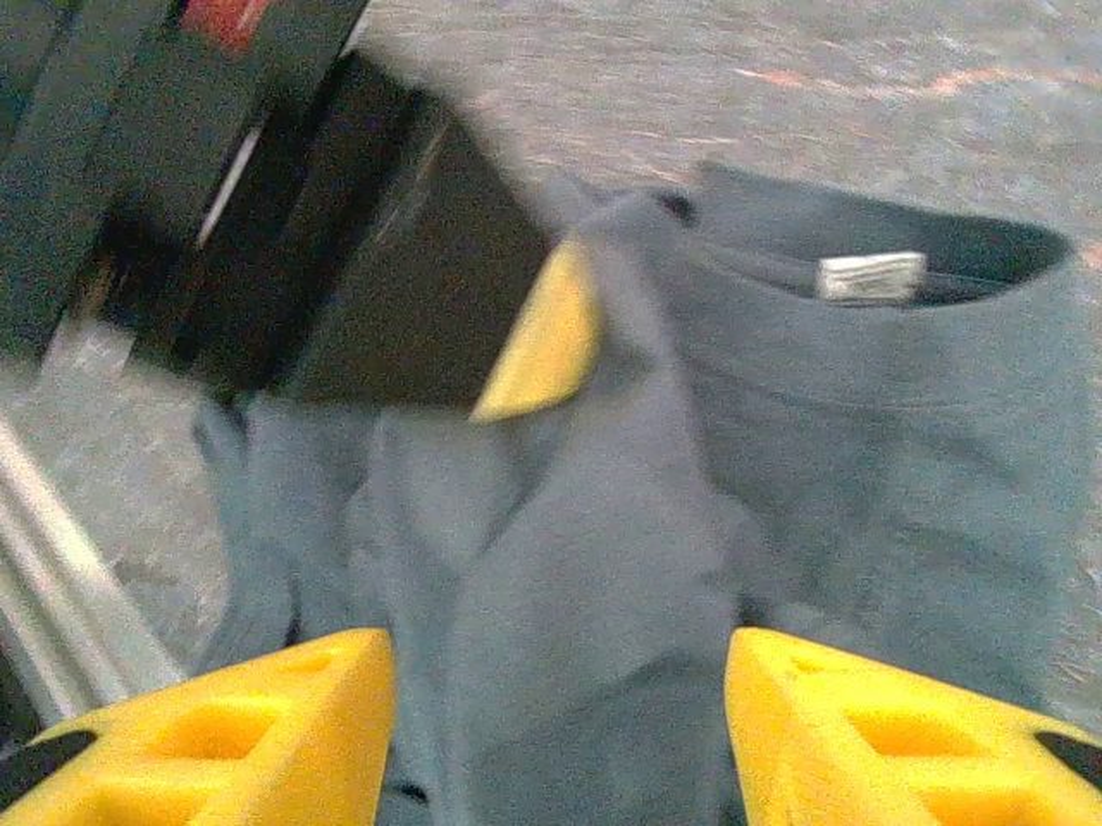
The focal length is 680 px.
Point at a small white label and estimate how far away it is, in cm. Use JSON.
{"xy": [870, 276], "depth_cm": 19.6}
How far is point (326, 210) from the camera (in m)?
0.11
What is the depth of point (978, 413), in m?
0.17
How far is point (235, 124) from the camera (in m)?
0.07
